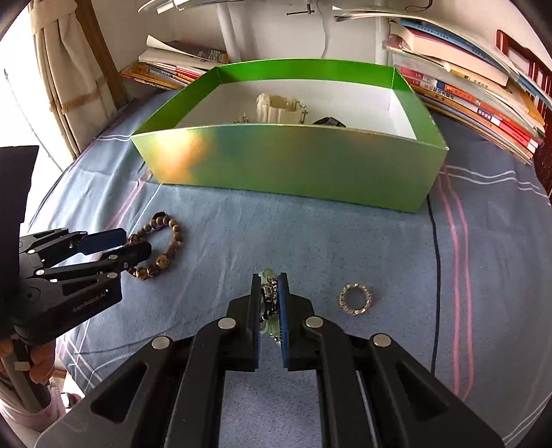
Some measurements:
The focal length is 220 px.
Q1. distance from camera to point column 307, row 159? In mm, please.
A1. Roughly 153 mm

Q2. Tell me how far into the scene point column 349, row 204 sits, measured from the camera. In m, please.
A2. Roughly 0.181 m

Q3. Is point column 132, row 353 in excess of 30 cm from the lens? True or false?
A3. False

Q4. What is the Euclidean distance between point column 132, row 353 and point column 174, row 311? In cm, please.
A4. Roughly 5.6 cm

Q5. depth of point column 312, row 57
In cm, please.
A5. Roughly 42.7 cm

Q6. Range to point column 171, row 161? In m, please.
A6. Roughly 0.190 m

